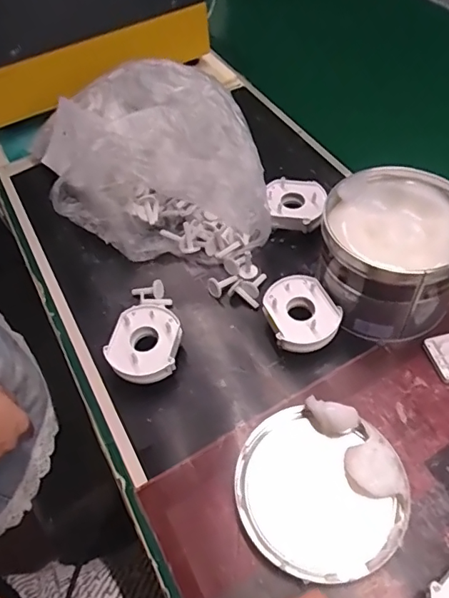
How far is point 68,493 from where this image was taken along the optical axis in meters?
1.01

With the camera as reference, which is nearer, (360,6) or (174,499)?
(174,499)

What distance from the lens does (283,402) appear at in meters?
0.44

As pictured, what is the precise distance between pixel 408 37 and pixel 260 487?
0.98 meters

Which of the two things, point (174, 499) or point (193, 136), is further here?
point (193, 136)

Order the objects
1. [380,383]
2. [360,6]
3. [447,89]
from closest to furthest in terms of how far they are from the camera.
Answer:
1. [380,383]
2. [360,6]
3. [447,89]

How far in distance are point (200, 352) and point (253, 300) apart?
0.252 ft

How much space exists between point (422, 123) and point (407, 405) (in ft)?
2.94

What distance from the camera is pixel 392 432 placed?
42.1cm

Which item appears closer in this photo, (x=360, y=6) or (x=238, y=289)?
(x=238, y=289)

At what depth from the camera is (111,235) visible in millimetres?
552

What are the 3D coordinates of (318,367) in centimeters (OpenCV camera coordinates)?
(8.6, 6.3, 46.3)

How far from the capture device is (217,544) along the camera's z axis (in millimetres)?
377

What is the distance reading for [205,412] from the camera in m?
0.44

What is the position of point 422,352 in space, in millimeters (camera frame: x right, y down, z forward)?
(182, 49, 461)

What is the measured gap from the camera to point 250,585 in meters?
0.36

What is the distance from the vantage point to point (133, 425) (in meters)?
0.44

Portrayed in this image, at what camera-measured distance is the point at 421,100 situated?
1097mm

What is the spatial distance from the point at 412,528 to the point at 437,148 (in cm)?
99.3

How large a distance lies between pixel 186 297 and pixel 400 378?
0.778ft

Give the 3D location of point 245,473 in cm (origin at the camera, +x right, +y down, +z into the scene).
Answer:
(1.7, 14.1, 40.6)

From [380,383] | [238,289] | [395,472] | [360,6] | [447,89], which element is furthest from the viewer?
[447,89]

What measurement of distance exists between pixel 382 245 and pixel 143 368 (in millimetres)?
243
